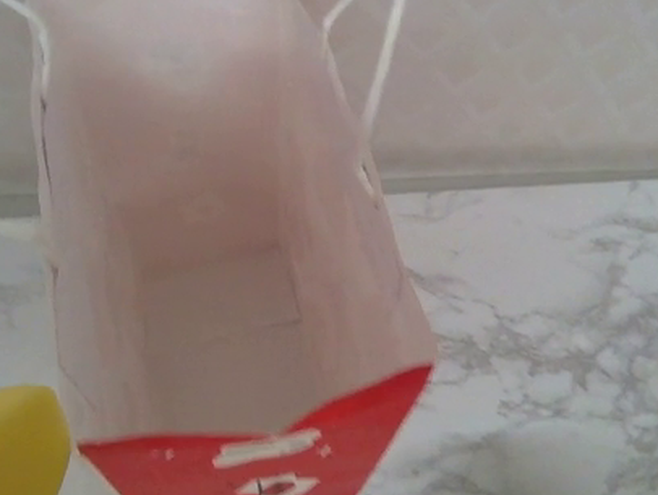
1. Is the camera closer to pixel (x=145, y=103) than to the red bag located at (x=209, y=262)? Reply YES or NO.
YES
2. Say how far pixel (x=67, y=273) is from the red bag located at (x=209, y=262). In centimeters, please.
28.1 cm
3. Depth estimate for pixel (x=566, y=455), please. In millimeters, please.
444 mm
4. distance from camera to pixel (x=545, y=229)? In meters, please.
0.546 m
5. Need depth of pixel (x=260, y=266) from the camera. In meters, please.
0.508 m
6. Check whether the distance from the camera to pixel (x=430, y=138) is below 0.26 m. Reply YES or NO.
NO
